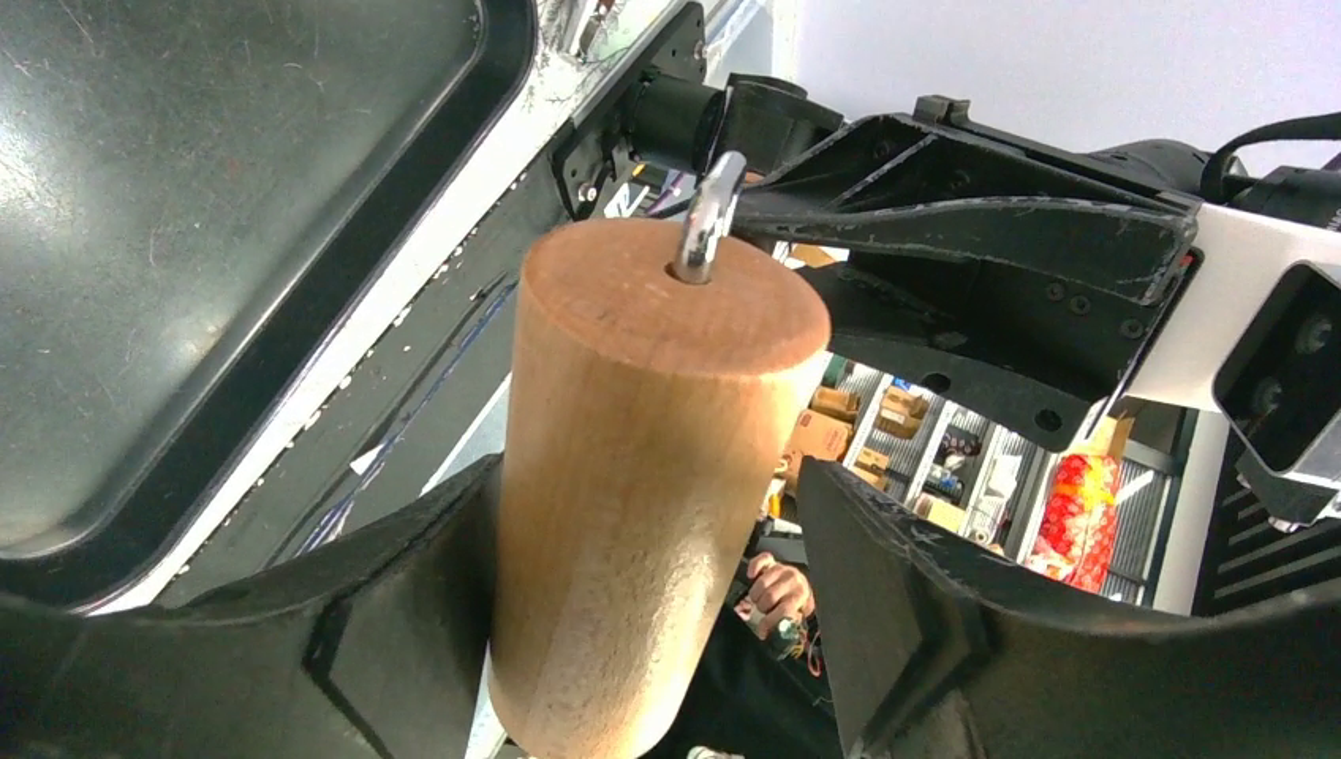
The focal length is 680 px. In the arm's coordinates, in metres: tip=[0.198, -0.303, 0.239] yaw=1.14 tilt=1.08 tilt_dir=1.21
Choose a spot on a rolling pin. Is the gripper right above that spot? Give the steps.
Rolling pin: pixel (672, 331)
Spot straight below the gripper: (61, 207)
Gap right in the image: about -0.025 m (measured in the arm's xy plane; from this camera angle, the point appears right of the landing spot)
Gap up in the image: about 0.068 m (measured in the arm's xy plane; from this camera angle, the point appears below the landing spot)
Image right, in the arm's axes = (cos(yaw), sin(yaw)) = (cos(1.14), sin(1.14)) = (0.418, 0.909)
Image up, in the arm's axes = (-sin(yaw), cos(yaw)) = (-0.909, 0.418)
Move = gap right * image right + gap up * image up = -0.025 * (0.418, 0.909) + 0.068 * (-0.909, 0.418) = (-0.072, 0.006) m
New position = tip + move = (0.198, -0.303) + (-0.072, 0.006) = (0.126, -0.297) m
Length of the move = sqrt((-0.072)^2 + 0.006^2) = 0.072 m
Lined up (within 0.02 m)? 0.072 >= 0.02, so no
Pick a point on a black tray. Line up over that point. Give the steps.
Black tray: pixel (234, 135)
Spot straight below the gripper: (61, 207)
Gap right in the image: about 0.064 m
Gap up in the image: about -0.001 m
Image right, in the arm's axes = (cos(yaw), sin(yaw)) = (cos(1.14), sin(1.14)) = (0.418, 0.909)
Image up, in the arm's axes = (-sin(yaw), cos(yaw)) = (-0.909, 0.418)
Move = gap right * image right + gap up * image up = 0.064 * (0.418, 0.909) + (-0.001) * (-0.909, 0.418) = (0.028, 0.058) m
New position = tip + move = (0.198, -0.303) + (0.028, 0.058) = (0.226, -0.245) m
Length of the move = sqrt(0.028^2 + 0.058^2) = 0.064 m
Lined up already (within 0.02 m)? 0.064 >= 0.02, so no
